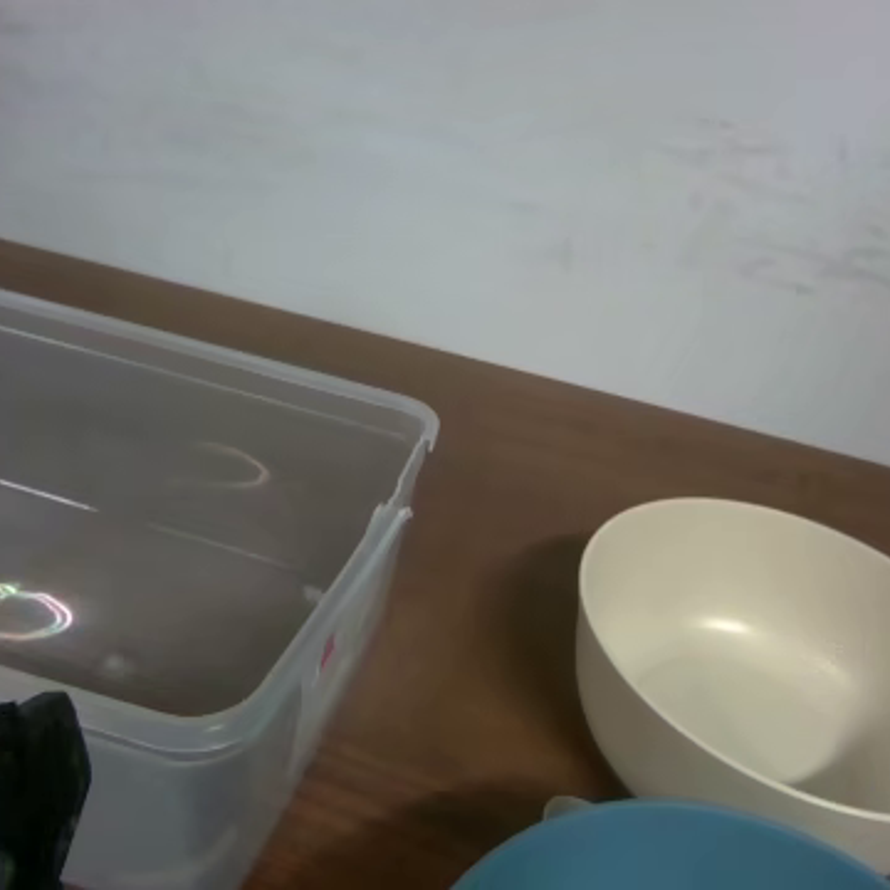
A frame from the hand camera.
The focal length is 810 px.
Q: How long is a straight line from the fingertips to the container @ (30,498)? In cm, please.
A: 36.9 cm
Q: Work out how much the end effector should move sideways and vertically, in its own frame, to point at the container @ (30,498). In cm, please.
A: left 21.9 cm and down 11.7 cm
